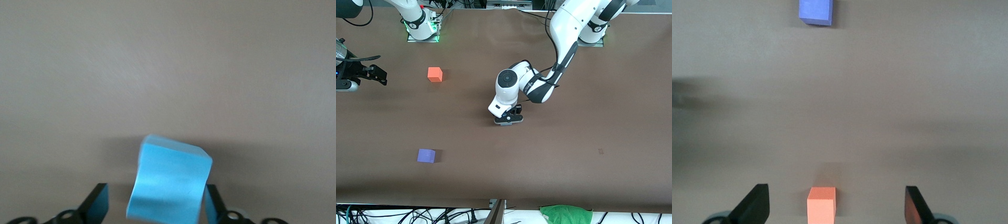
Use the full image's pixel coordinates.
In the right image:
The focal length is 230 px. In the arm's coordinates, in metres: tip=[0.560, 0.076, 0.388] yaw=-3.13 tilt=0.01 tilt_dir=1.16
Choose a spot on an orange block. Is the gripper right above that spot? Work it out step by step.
Orange block: pixel (822, 205)
Where the gripper would land: (849, 109)
Offset right in the picture ≈ -0.062 m
Offset up in the picture ≈ -0.214 m
Picture right, in the arm's axes = (cos(yaw), sin(yaw)) = (cos(-3.13), sin(-3.13)) = (-1.000, -0.012)
Picture up, in the arm's axes = (-sin(yaw), cos(yaw)) = (0.012, -1.000)
Move = offset right × picture right + offset up × picture up = -0.062 × (-1.000, -0.012) + (-0.214) × (0.012, -1.000) = (0.059, 0.215) m
New position = tip + move = (0.560, 0.076) + (0.059, 0.215) = (0.619, 0.291) m
Distance to move = √(0.059² + 0.215²) = 0.223 m
Lined up (within 0.02 m)? 0.223 ≥ 0.02, so no
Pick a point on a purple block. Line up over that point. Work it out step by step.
Purple block: pixel (816, 6)
Where the gripper would land: (849, 109)
Offset right in the picture ≈ -0.061 m
Offset up in the picture ≈ 0.219 m
Picture right, in the arm's axes = (cos(yaw), sin(yaw)) = (cos(-3.13), sin(-3.13)) = (-1.000, -0.012)
Picture up, in the arm's axes = (-sin(yaw), cos(yaw)) = (0.012, -1.000)
Move = offset right × picture right + offset up × picture up = -0.061 × (-1.000, -0.012) + 0.219 × (0.012, -1.000) = (0.064, -0.218) m
New position = tip + move = (0.560, 0.076) + (0.064, -0.218) = (0.624, -0.142) m
Distance to move = √(0.064² + (-0.218)²) = 0.227 m
Lined up already (within 0.02 m)? 0.227 ≥ 0.02, so no
